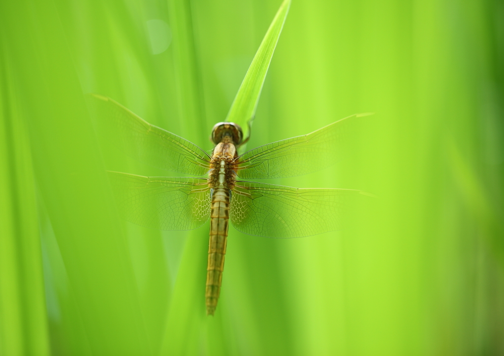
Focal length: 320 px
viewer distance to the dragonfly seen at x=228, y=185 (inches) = 3
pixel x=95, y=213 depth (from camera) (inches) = 2
